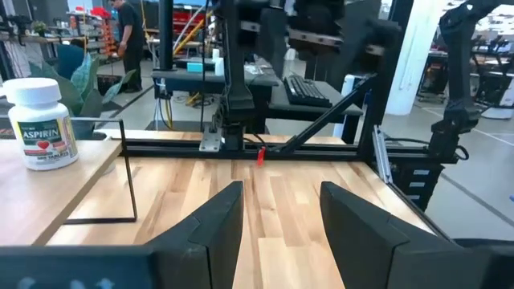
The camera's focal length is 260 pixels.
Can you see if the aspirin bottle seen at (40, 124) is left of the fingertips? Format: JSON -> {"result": true}
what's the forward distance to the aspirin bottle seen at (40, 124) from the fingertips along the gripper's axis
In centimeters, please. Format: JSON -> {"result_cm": 16.1}
